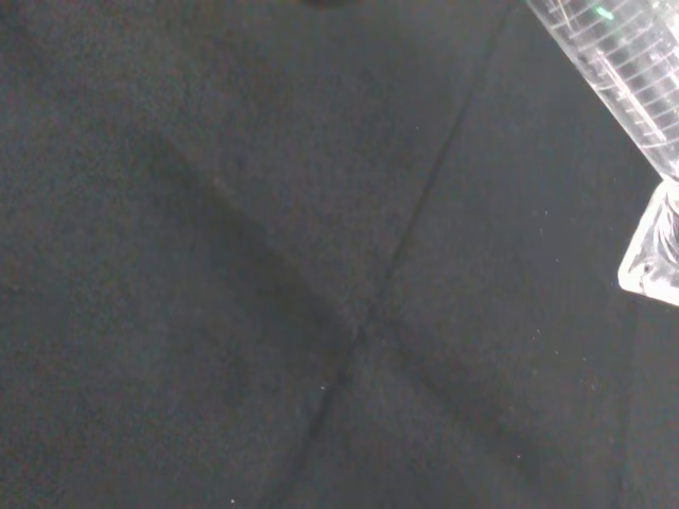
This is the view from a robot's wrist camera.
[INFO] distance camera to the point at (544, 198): 44.7 centimeters.
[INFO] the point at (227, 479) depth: 23.1 centimeters.
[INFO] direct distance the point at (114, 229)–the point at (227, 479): 9.7 centimeters.
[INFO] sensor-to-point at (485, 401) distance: 34.1 centimeters.
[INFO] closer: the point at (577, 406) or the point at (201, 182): The point at (201, 182).
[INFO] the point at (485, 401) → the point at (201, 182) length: 18.7 centimeters.
